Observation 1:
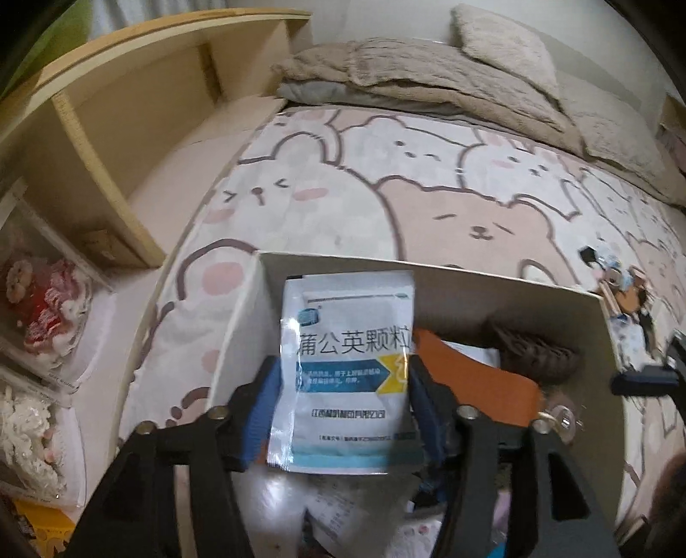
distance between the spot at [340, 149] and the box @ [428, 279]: 14.7 in
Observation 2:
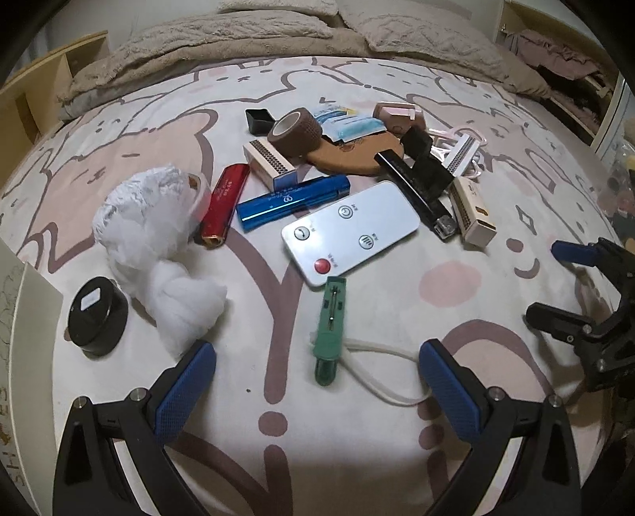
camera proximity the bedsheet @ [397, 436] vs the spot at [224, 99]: the bedsheet @ [397, 436]
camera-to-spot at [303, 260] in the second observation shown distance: 5.1 in
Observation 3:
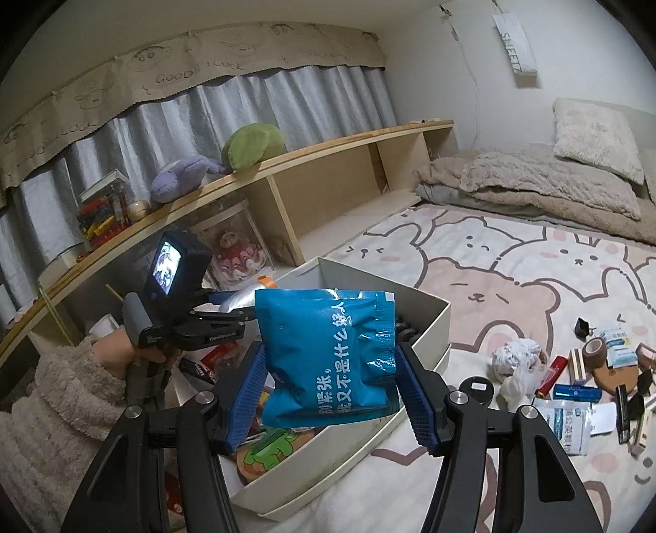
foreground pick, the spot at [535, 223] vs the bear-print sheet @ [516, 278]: the bear-print sheet @ [516, 278]
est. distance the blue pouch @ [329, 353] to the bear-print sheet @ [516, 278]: 20.4 in
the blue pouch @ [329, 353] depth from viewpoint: 4.0 in
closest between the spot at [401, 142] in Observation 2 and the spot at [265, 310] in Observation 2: the spot at [265, 310] in Observation 2
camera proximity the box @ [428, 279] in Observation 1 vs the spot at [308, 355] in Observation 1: the spot at [308, 355] in Observation 1
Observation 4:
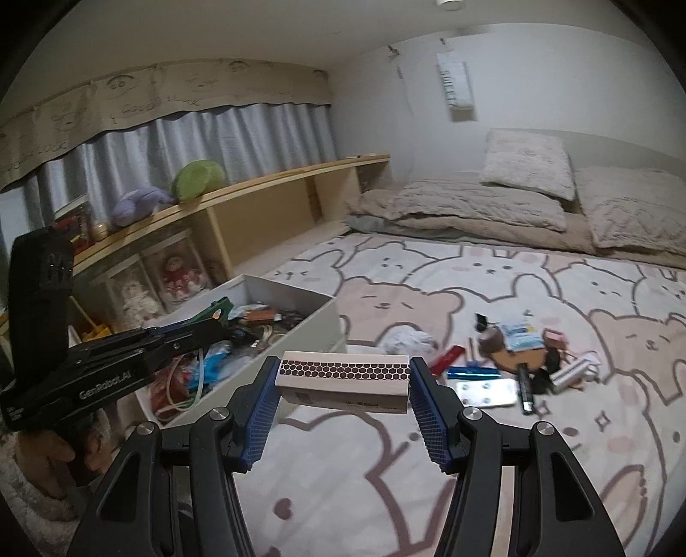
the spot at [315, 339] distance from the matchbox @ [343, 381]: 11.0 in
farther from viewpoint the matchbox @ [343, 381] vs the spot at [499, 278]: the spot at [499, 278]
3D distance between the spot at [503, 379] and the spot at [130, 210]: 30.3 in
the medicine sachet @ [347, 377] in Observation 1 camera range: 4.5 in
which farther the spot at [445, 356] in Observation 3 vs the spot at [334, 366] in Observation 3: the spot at [445, 356] in Observation 3
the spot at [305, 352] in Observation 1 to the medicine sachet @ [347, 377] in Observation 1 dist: 0.9 in
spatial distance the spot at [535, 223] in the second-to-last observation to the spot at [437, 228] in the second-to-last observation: 12.6 in
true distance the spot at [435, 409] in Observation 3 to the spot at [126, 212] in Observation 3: 22.6 in
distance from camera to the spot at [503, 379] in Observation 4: 12.6 in
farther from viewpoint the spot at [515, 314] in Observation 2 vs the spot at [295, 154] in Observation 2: the spot at [295, 154] in Observation 2
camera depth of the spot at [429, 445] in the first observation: 2.9 in
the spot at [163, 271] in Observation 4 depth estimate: 25.9 in
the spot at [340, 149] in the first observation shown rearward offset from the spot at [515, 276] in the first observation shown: 5.2 in
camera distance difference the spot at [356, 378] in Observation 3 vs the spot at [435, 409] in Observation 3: 1.3 in
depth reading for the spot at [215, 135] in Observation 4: 33.6 in
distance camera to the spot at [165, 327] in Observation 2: 3.7 in
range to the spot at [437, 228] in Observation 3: 28.0 in
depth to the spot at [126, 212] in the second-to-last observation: 15.7 in
